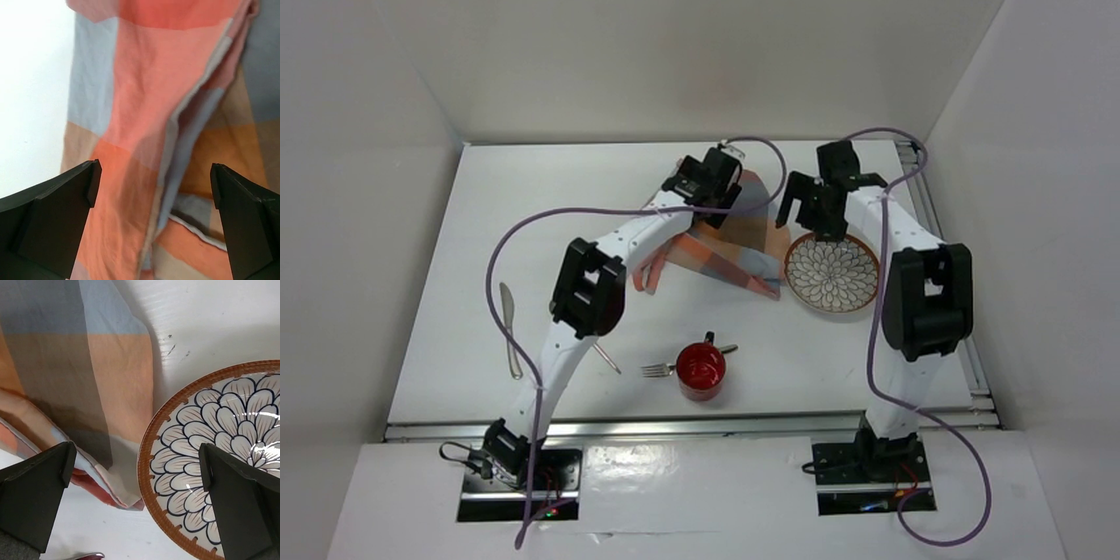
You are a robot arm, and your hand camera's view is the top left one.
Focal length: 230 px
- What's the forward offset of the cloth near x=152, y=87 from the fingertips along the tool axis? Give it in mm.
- The cloth near x=152, y=87: 70 mm.
